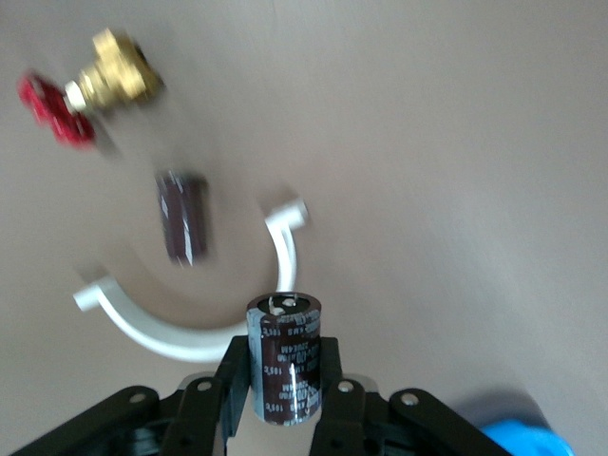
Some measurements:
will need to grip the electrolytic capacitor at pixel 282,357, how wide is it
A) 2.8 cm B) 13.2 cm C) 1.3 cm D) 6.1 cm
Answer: A
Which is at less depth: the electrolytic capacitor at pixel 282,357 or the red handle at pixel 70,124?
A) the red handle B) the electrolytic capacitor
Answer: B
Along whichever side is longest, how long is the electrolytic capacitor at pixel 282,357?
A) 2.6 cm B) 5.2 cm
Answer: B
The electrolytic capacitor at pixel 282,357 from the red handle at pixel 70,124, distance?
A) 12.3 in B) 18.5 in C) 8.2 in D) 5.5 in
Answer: C
